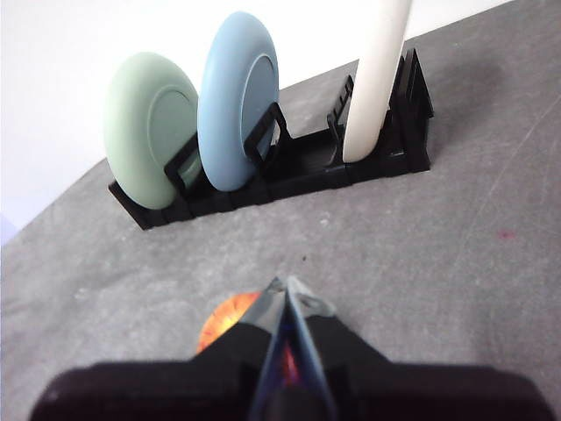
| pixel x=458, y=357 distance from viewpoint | 0.224 meters. |
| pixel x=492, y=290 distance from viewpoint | 0.247 meters. |
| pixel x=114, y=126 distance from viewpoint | 0.416 meters. |
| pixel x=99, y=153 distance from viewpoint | 1.051 meters. |
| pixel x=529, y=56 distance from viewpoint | 0.455 meters. |
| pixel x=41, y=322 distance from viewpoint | 0.484 meters. |
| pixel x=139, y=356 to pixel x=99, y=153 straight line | 0.838 meters. |
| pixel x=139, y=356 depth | 0.350 meters. |
